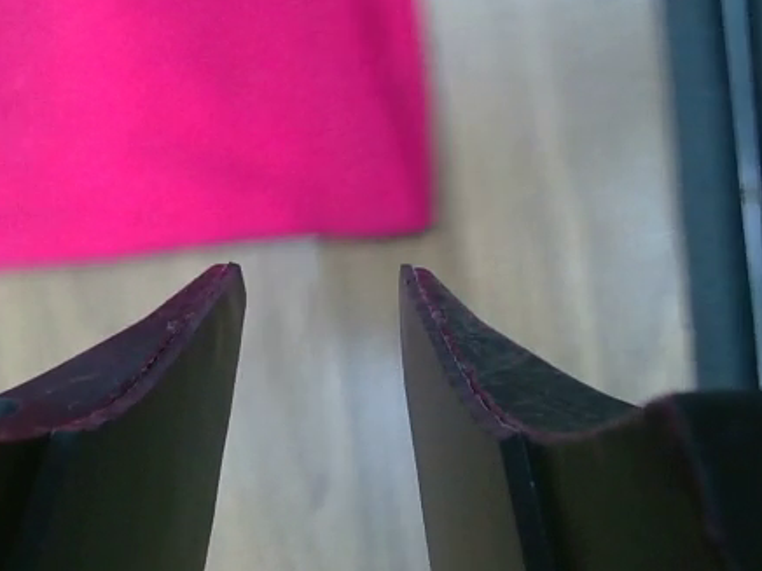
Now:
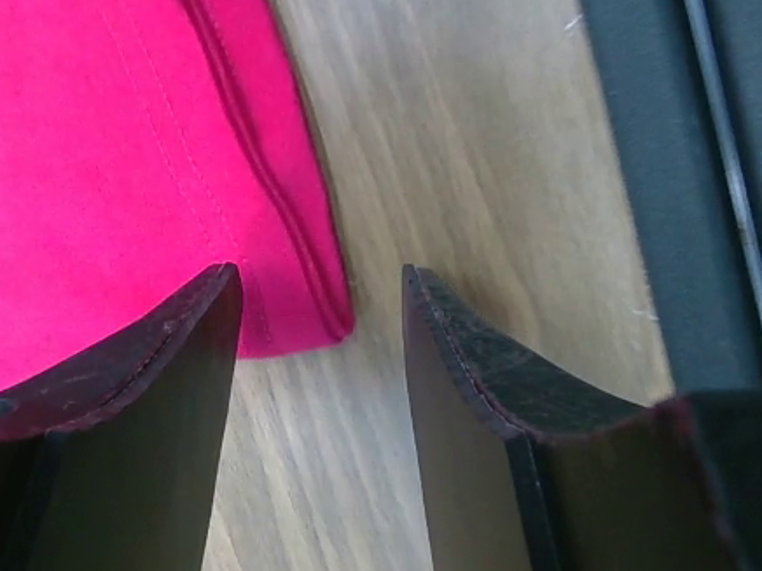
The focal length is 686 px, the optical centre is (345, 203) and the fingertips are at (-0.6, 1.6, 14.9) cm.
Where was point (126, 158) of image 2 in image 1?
[257, 57]
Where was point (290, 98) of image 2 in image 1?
[409, 27]
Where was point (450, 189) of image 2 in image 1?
[529, 119]
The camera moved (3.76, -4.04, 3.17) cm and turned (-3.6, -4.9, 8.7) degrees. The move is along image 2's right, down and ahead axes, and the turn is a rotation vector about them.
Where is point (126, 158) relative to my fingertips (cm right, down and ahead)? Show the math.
In image 1: (257, 57)
Lens distortion: small
Corrected for the turn = (257, 57) rotated by (3.6, 4.9, -8.7) degrees = (291, 24)
Parallax in x = 291 − 126 = 165 px
Pixels from centre = 291 − 345 = -54 px
Depth = (focal length × move right − pixels from centre × move ahead) / parallax = (686 × 3.76 − (-54) × 3.17) / 165 = (2579.36 − (-171.18)) / 165 = 2750.54 / 165 = 16.7 cm
Right of the camera = (x − centre x) × depth / focal length = (126 − 345) × 16.7 / 686 = -5.3 cm
Down from the camera = (y − centre y) × depth / focal length = (158 − 203) × 16.7 / 686 = -1.1 cm
From the fingertips = (right, down, depth) − fingertips = (-5.3, -1.1, 16.7) − (-0.6, 1.6, 14.9) = (-4.7, -2.7, 1.8) cm
Would closing now pinch that exact spot? no
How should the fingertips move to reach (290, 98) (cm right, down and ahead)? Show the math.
In image 1: (409, 27)
Lens distortion: small
Corrected for the turn = (409, 27) rotated by (3.6, 4.9, -8.7) degrees = (439, -34)
Parallax in x = 439 − 290 = 149 px
Pixels from centre = 439 − 345 = 94 px
Depth = (focal length × move right − pixels from centre × move ahead) / parallax = (686 × 3.76 − 94 × 3.17) / 149 = (2579.36 − 297.98) / 149 = 2281.38 / 149 = 15.3 cm
Right of the camera = (x − centre x) × depth / focal length = (290 − 345) × 15.3 / 686 = -1.2 cm
Down from the camera = (y − centre y) × depth / focal length = (98 − 203) × 15.3 / 686 = -2.3 cm
From the fingertips = (right, down, depth) − fingertips = (-1.2, -2.3, 15.3) − (-0.6, 1.6, 14.9) = (-0.6, -3.9, 0.4) cm
Would closing now pinch that exact spot? no
